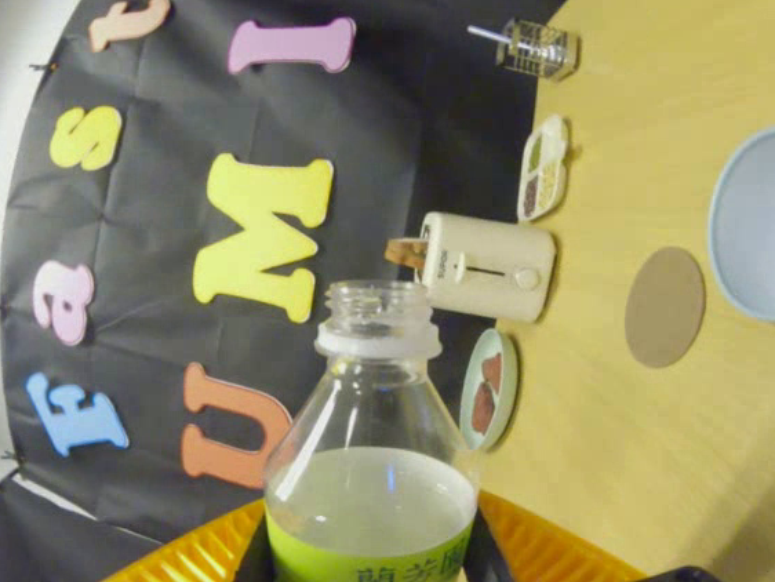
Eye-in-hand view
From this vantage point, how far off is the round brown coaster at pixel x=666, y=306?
30.4 centimetres

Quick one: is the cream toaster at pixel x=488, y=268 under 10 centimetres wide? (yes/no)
no

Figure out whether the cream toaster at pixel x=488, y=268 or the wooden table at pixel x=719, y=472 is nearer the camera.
the wooden table

